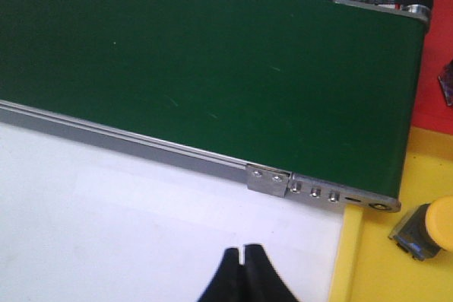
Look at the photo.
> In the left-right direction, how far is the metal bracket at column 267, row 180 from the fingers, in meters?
0.017 m to the right
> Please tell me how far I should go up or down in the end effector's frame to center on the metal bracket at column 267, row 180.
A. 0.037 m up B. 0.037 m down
B
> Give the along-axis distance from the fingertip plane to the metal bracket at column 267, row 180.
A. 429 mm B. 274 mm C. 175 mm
C
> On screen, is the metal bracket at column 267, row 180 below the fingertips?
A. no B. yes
A
